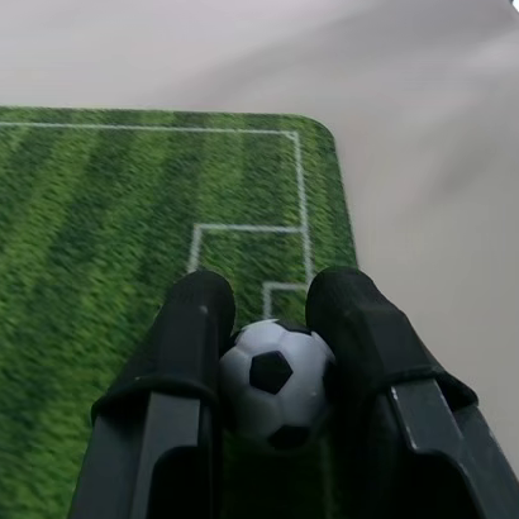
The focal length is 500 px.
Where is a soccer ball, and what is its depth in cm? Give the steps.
Location: (274, 381)
Opposite edges: (267, 450), (280, 320)
Size in the image = sqrt((280 - 267)^2 + (450 - 320)^2) = 131 px
Physical size: about 2.1 cm
Distance from the camera = focal length * physical size / size in the image = 500 * 2.1 / 131 = 8.0 cm
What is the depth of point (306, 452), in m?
0.087
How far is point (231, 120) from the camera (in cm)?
17.6
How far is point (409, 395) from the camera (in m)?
0.062
